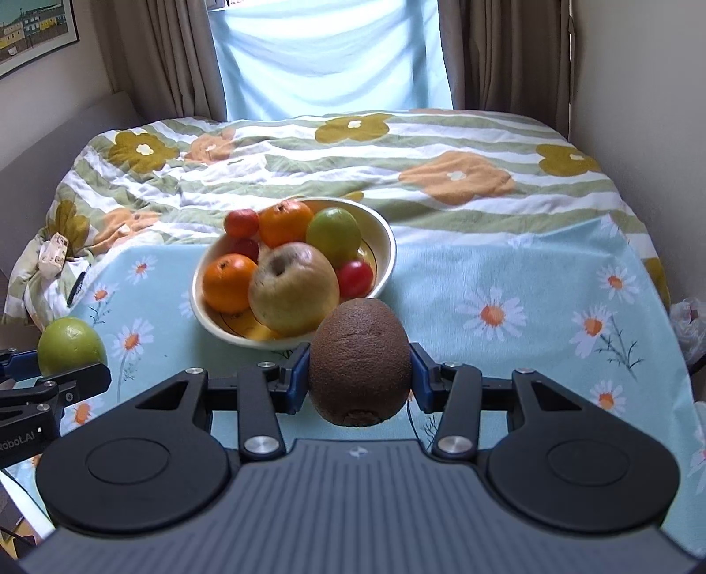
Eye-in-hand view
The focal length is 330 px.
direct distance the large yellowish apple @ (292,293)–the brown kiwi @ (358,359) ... 12.4 centimeters.
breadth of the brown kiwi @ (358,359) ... 3.8 centimeters.
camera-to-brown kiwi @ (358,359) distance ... 11.5 centimeters.
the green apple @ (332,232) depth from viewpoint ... 29.8 centimeters.
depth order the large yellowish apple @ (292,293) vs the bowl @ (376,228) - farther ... The bowl.
